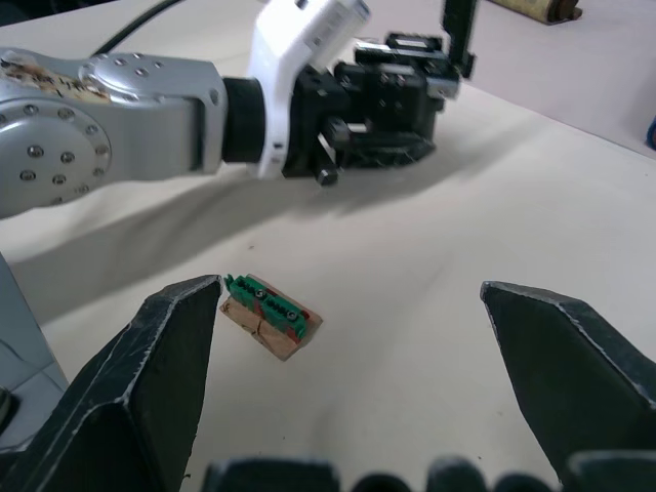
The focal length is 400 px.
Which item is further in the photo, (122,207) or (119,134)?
(122,207)

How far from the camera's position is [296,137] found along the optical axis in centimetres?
22.6

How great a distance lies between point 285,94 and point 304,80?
0.01 metres

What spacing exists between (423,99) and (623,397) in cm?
20.3

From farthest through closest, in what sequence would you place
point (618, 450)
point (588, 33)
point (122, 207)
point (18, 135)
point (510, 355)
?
point (588, 33) > point (122, 207) > point (18, 135) > point (510, 355) > point (618, 450)

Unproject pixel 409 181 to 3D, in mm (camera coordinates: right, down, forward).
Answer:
(56, -42, 278)

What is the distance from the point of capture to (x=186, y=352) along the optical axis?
0.252 ft

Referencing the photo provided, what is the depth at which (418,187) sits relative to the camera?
10.75 inches

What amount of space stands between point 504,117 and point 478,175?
8.7cm

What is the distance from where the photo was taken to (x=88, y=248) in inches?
9.52

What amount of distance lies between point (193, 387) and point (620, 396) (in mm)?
76

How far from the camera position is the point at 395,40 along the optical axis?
0.24 metres

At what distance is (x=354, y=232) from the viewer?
24.6 cm

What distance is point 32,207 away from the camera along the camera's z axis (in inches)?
6.93

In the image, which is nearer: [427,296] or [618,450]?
[618,450]

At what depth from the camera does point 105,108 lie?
6.77 inches

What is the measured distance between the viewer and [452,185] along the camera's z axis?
27.4cm

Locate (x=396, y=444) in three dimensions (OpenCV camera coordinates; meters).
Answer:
(0.027, 0.082, 0.160)

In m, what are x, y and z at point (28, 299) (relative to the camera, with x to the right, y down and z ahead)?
(-0.166, 0.032, 0.217)

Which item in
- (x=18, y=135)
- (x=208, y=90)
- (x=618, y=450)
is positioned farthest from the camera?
(x=208, y=90)

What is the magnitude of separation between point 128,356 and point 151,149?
0.16 metres

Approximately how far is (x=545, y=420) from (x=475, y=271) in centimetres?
15.1

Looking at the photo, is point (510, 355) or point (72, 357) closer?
point (510, 355)
